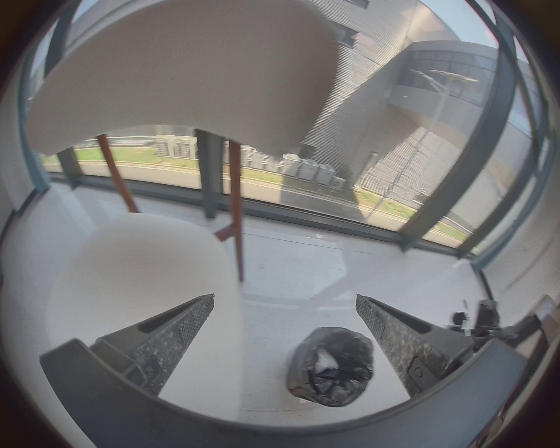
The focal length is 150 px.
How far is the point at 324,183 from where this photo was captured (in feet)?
2.713

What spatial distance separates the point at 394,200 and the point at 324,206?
49.9 centimetres

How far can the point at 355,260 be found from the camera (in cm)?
92.5

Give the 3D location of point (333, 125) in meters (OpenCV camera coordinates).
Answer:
(0.242, -0.451, 0.594)

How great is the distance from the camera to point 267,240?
86.6 cm

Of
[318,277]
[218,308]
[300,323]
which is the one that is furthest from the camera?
[318,277]

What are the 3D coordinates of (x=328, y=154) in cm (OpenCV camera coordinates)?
(24.5, -34.9, 70.2)

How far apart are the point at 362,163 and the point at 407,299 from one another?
950 mm

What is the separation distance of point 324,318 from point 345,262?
395 millimetres

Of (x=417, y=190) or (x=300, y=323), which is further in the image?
(x=417, y=190)

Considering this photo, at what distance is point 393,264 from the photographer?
3.222 feet

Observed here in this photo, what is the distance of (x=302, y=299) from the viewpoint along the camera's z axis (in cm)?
67.6

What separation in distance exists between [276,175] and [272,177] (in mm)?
25

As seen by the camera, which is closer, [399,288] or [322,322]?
[322,322]

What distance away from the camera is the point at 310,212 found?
3.283ft

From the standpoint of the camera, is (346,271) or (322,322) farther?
(346,271)

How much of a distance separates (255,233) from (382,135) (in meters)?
0.865

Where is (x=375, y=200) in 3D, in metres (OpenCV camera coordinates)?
(0.626, -0.154, 0.889)

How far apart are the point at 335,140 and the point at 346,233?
0.652m

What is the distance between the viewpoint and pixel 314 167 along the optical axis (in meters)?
0.761

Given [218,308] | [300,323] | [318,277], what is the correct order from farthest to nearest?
1. [318,277]
2. [300,323]
3. [218,308]

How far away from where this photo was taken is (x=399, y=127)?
552 millimetres

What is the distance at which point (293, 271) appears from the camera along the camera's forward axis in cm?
76.9
